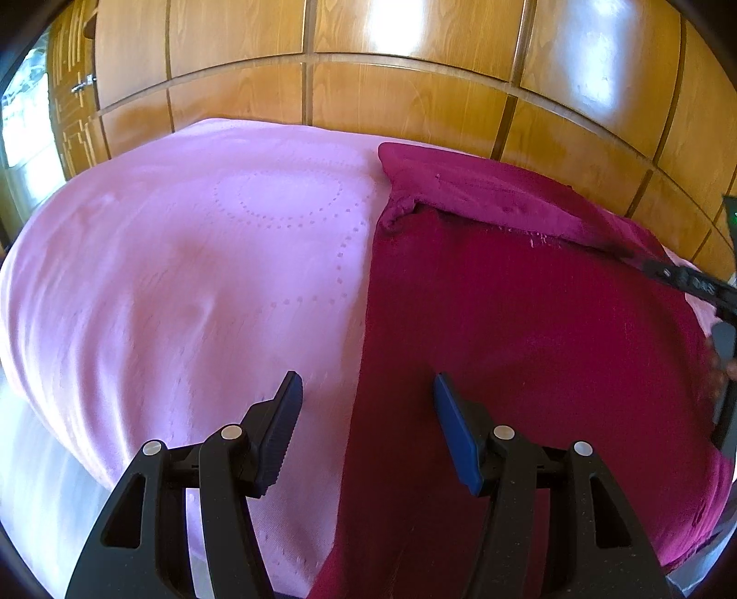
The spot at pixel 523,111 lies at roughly 0.398 m from the camera.
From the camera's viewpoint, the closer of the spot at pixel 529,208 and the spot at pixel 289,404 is the spot at pixel 289,404.
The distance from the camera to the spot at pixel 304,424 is 0.122 m.
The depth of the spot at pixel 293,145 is 0.365 m.
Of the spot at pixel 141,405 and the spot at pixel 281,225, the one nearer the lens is the spot at pixel 141,405.
